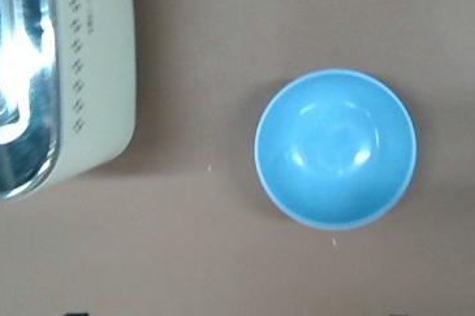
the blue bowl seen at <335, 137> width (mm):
137
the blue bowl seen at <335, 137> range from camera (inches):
18.1
